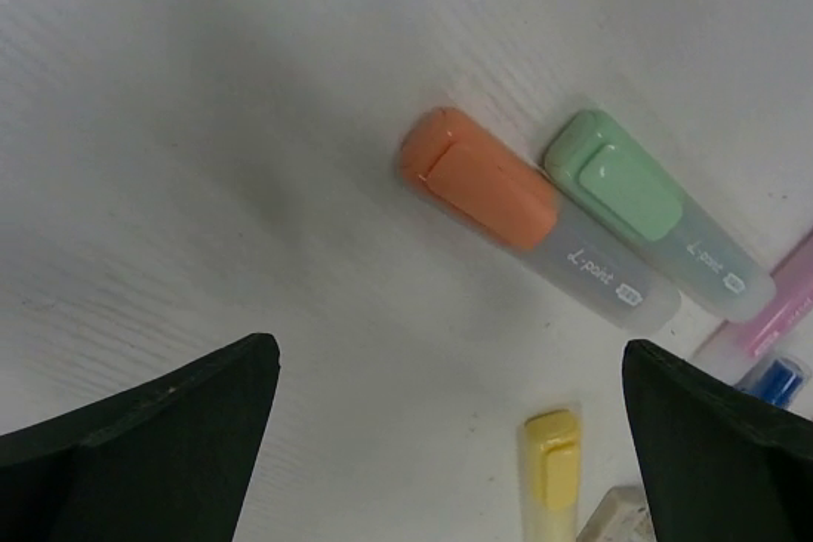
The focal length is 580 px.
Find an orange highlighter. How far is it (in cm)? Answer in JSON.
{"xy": [482, 191], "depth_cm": 15.2}
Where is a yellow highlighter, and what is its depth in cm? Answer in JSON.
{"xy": [550, 495], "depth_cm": 24.2}
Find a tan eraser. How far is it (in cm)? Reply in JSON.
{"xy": [607, 527], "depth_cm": 28.5}
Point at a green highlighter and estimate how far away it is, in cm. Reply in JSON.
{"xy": [637, 199], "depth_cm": 17.4}
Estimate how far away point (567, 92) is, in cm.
16.1
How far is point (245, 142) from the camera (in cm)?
14.3
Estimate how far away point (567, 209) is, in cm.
17.4
